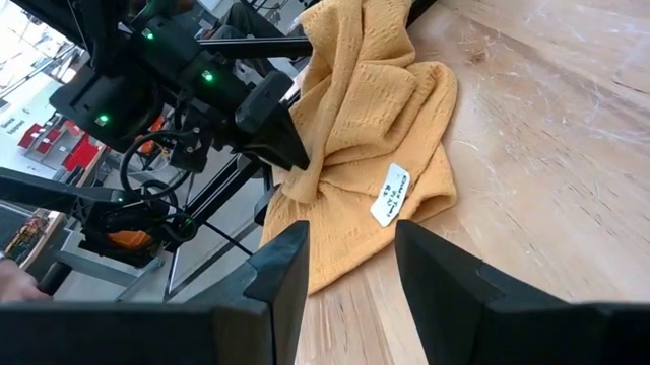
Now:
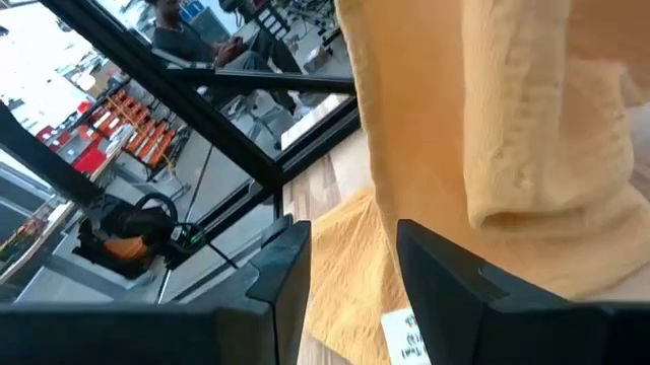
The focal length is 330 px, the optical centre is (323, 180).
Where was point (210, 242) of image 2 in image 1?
[207, 222]
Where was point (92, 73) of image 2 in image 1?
[72, 65]
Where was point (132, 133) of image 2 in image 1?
hidden
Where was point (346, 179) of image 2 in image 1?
hidden
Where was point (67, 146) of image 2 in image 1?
[58, 143]
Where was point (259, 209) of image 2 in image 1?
[250, 183]
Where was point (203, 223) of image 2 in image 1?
[196, 203]
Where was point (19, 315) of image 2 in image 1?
on the gripper
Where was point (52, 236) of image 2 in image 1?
[55, 233]
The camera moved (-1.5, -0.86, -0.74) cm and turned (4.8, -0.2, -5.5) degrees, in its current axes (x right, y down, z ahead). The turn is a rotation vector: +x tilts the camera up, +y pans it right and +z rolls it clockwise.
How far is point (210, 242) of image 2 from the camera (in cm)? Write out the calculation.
Same point in image 1: (207, 222)
Lens distortion: small
Corrected for the turn = (207, 222) rotated by (-4.8, 0.2, 5.5) degrees = (202, 239)
Shift in x = 202 - 210 = -8 px, too small to triangulate
Estimated depth: about 57.6 cm
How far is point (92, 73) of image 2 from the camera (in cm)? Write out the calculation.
Same point in image 1: (72, 65)
Lens distortion: small
Corrected for the turn = (72, 65) rotated by (-4.8, 0.2, 5.5) degrees = (91, 73)
Shift in x = 91 - 92 = -1 px, too small to triangulate
Estimated depth: about 324.5 cm
